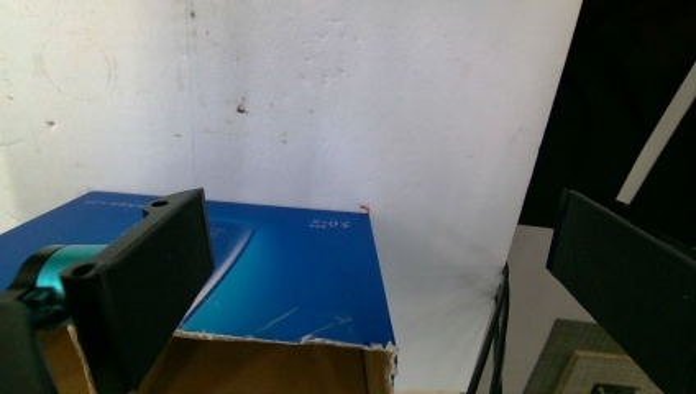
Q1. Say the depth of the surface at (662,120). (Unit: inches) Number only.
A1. 13.6

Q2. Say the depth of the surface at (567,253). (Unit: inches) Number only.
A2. 3.5

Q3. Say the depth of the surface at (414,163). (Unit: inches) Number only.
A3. 12.0

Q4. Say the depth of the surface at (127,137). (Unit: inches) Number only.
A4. 11.3

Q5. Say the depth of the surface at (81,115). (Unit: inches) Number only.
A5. 11.0

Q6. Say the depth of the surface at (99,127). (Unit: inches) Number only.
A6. 11.1

